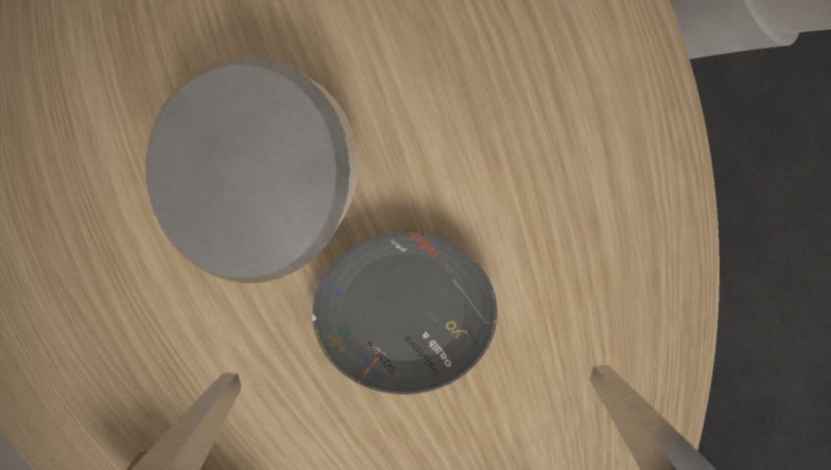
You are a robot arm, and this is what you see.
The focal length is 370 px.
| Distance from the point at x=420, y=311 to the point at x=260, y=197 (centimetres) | 9.0 |
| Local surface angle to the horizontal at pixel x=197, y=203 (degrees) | 0 |
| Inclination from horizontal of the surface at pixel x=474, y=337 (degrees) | 44 |
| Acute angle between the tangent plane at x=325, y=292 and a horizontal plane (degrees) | 49 |
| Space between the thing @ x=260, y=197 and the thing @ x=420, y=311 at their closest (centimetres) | 0.8 |
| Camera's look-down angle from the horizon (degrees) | 74 |
